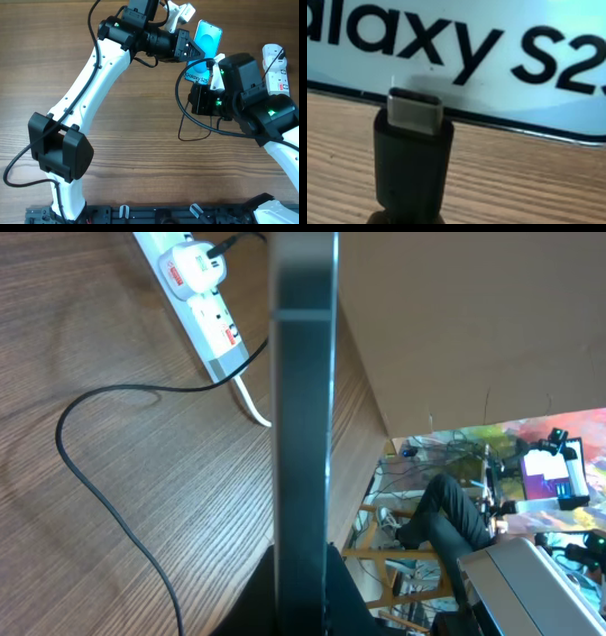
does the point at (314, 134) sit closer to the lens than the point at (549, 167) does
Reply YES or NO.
NO
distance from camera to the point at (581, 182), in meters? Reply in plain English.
The image puts the point at (581, 182) at a depth of 0.312 m.
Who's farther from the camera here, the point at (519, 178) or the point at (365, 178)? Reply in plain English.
Given the point at (519, 178) and the point at (365, 178), the farther one from the lens is the point at (365, 178).
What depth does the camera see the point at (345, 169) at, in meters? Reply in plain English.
The image puts the point at (345, 169) at a depth of 0.385 m.
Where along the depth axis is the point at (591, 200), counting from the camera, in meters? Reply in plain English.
From the look of it, the point at (591, 200) is 0.309 m from the camera.
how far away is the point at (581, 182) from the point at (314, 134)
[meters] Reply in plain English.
Taking depth into account, the point at (314, 134) and the point at (581, 182) are 0.223 m apart.
